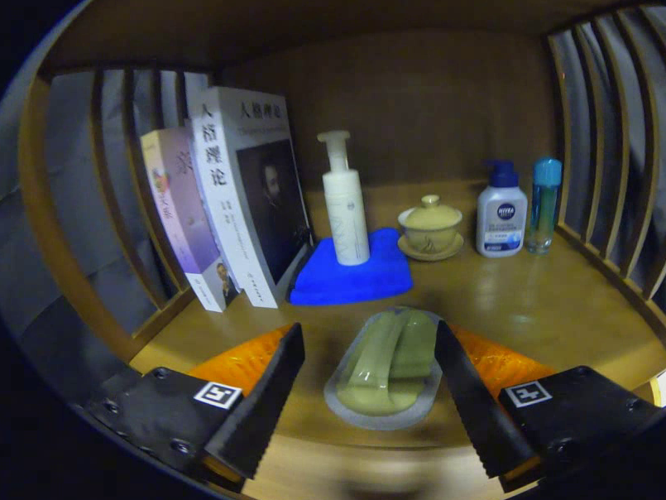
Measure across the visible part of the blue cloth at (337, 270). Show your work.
Physical span ~ 13.3 cm
Opposite edges: (295, 279), (406, 258)
Span in the image = sqrt((406 - 295)**2 + (279 - 258)**2) = 113 px
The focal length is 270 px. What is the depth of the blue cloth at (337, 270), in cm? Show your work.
Depth = focal length * physical span / span in the image = 270 * 13.3 / 113 = 31.8 cm
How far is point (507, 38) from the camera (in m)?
0.278
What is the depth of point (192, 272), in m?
0.250
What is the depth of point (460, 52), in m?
0.305
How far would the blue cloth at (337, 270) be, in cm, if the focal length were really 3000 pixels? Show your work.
Depth = focal length * physical span / span in the image = 3000 * 13.3 / 113 = 353.1 cm
